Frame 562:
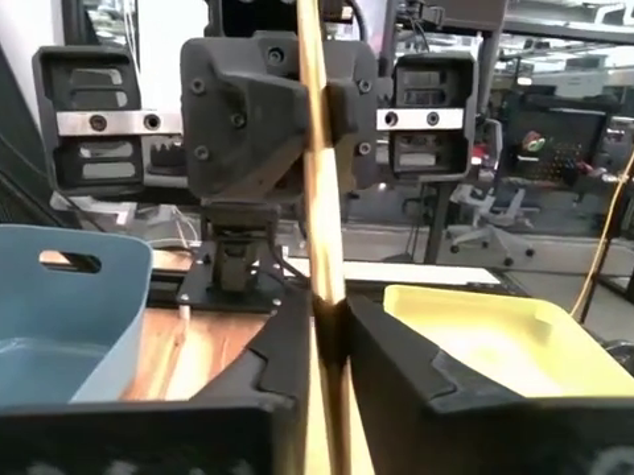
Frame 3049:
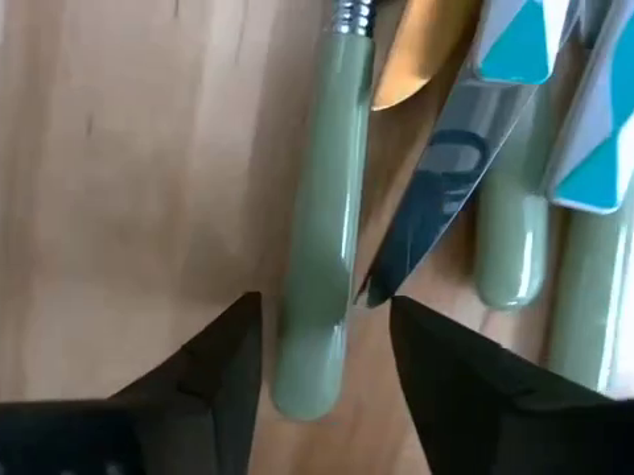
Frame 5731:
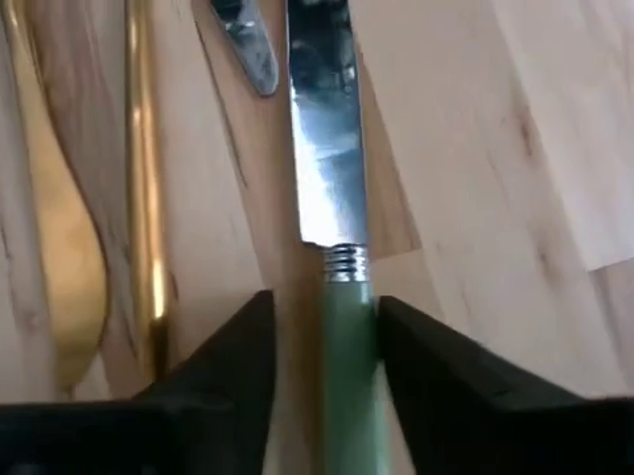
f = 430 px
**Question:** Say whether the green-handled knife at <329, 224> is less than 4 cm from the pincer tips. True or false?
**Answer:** true

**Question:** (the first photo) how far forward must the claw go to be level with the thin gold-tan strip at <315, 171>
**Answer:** about 1.6 cm

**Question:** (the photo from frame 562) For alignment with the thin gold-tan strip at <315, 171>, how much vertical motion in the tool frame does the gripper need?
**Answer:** 3.2 cm up

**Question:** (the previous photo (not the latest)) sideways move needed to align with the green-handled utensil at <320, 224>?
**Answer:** 0.5 cm left

